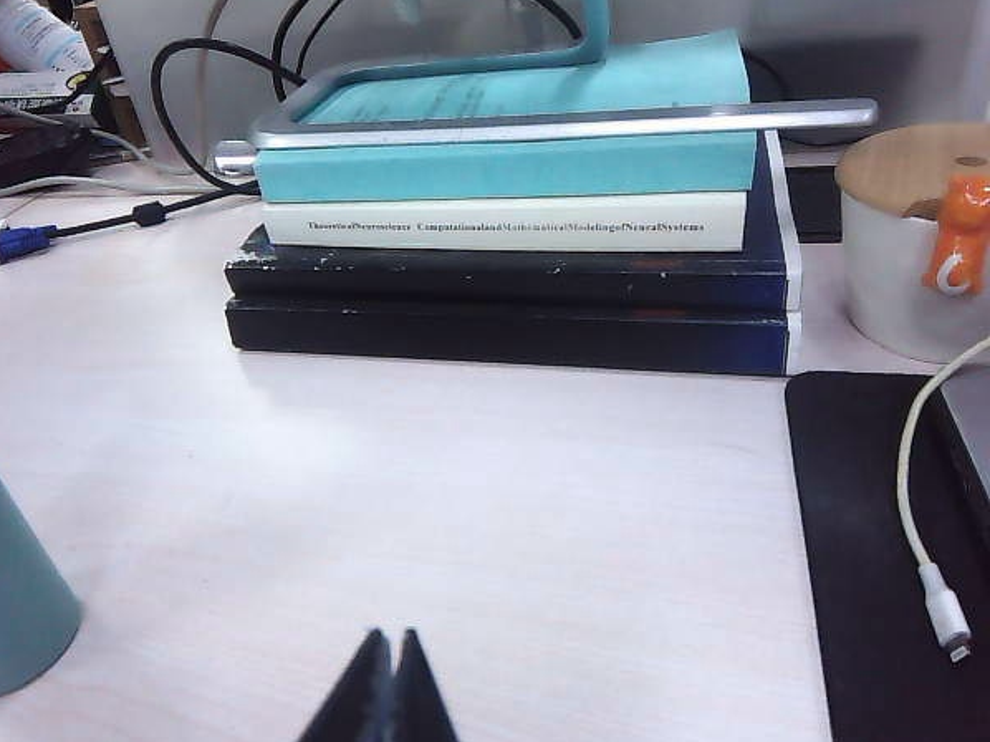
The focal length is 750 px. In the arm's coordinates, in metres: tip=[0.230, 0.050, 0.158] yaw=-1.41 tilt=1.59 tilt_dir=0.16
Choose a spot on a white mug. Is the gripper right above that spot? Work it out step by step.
White mug: at (916, 262)
Spot straight below the gripper: below the image
Gap right in the image: about 0.182 m
Gap up in the image: about 0.231 m
Image right, in the arm's axes = (cos(yaw), sin(yaw)) = (cos(-1.41), sin(-1.41)) = (0.160, -0.987)
Image up, in the arm's axes = (-sin(yaw), cos(yaw)) = (0.987, 0.160)
Move = gap right * image right + gap up * image up = 0.182 * (0.160, -0.987) + 0.231 * (0.987, 0.160) = (0.257, -0.143) m
Goal = tip + move = (0.230, 0.050) + (0.257, -0.143) = (0.487, -0.093) m
Length of the move = sqrt(0.257^2 + (-0.143)^2) = 0.294 m
Lined up (within 0.02 m)? 0.294 >= 0.02, so no
